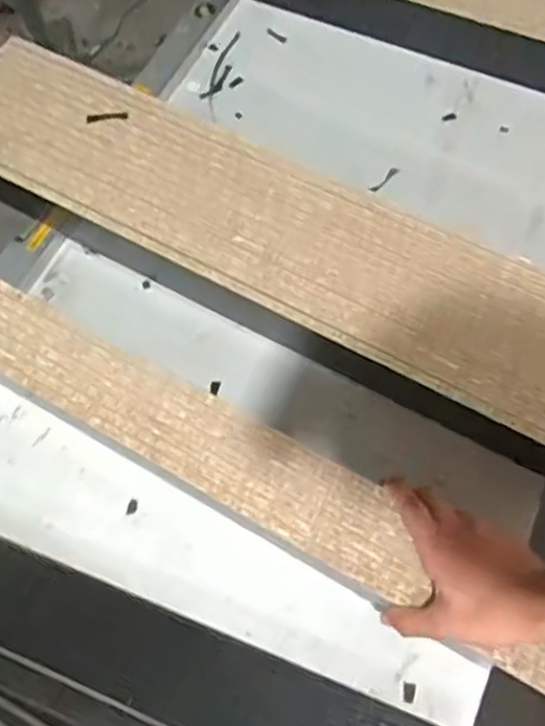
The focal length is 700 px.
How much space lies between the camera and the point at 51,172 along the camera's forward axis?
82.9 centimetres

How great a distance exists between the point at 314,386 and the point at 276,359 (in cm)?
5.5

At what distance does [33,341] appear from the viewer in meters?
0.746

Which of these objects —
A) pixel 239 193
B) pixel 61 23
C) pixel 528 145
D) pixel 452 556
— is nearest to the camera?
pixel 452 556

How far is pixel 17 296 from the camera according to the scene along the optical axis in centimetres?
77.0

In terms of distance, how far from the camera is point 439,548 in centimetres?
58.4

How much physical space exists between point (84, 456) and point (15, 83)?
48.0 centimetres

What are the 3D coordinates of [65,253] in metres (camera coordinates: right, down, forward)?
(-0.263, -0.141, 0.911)

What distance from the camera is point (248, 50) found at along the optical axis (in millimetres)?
1012

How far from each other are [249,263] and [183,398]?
0.165m

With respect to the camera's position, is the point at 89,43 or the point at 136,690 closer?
the point at 136,690

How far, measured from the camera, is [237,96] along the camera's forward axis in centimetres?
99.1

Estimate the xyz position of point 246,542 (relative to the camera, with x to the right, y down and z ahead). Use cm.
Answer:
(-2.6, 18.2, 73.1)

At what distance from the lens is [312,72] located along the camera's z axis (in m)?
1.022

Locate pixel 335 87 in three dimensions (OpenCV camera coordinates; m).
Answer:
(0.093, -0.409, 1.011)

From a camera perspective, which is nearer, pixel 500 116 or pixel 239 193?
pixel 239 193

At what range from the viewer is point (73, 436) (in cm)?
82.1

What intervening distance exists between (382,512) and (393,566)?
48mm

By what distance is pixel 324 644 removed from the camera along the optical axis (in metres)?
0.687

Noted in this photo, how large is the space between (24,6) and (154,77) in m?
1.021

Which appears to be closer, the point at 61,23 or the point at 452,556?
the point at 452,556

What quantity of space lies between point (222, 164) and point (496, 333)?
369mm

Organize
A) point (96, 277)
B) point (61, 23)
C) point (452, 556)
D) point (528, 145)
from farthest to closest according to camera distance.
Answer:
point (61, 23)
point (528, 145)
point (96, 277)
point (452, 556)
